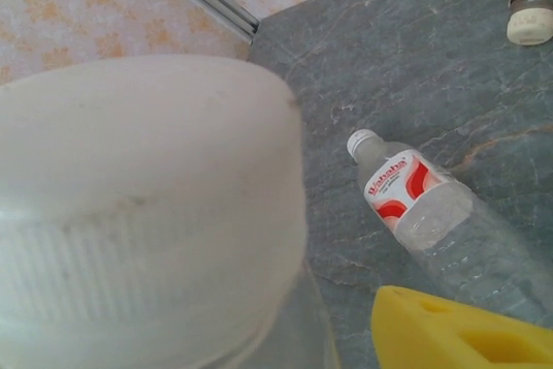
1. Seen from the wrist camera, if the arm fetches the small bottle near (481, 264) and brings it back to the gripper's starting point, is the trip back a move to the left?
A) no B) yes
B) yes
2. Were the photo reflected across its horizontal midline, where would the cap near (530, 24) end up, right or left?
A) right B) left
A) right
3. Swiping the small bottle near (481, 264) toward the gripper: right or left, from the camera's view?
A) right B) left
B) left
